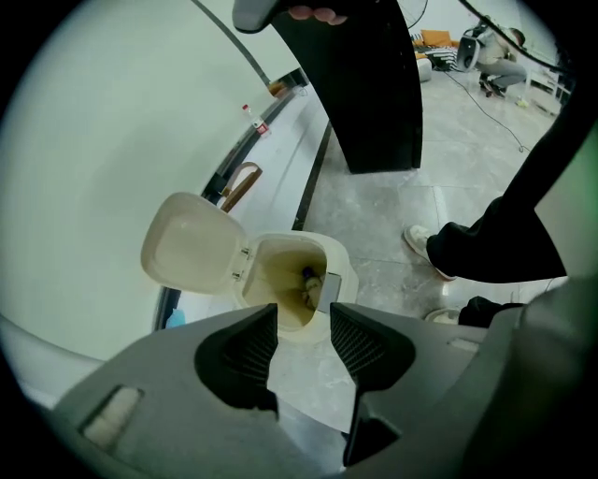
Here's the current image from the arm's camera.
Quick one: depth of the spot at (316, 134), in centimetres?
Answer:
Estimated at 90.8 centimetres.
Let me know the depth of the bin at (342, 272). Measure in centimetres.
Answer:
23.2 centimetres.
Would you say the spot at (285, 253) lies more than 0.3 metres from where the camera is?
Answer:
Yes.
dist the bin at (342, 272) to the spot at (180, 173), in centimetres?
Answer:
Around 65.9 centimetres, point to point.
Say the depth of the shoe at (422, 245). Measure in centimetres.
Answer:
42.5 centimetres or so.
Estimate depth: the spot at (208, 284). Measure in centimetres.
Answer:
Close to 27.7 centimetres.
